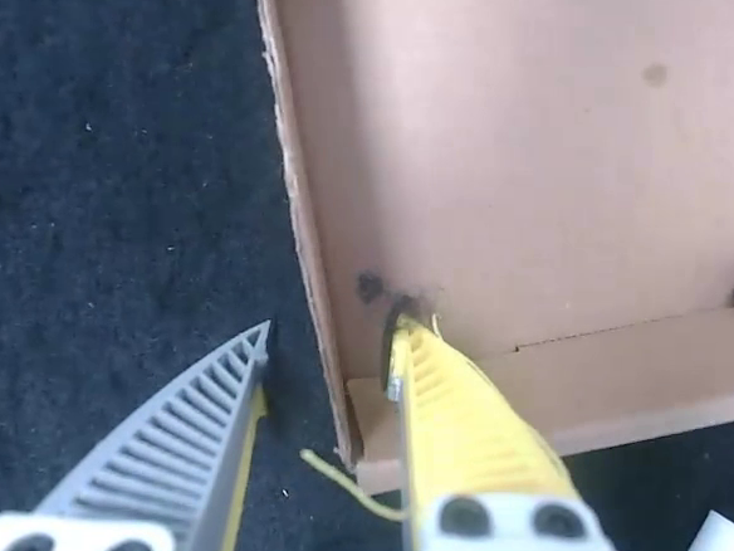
| the surface at [248, 414] ↔ the surface at [265, 121] distance | 82 millimeters. |
| est. distance the surface at [52, 258] to the surface at [561, 156] | 145 millimeters. |
| viewer distance to the surface at [561, 156] | 166 millimeters. |
| depth to the surface at [287, 458] | 165 millimeters. |
| true distance the surface at [659, 264] to the surface at [287, 458] | 121 millimeters. |
| the surface at [248, 414] distance from lens | 111 millimeters. |
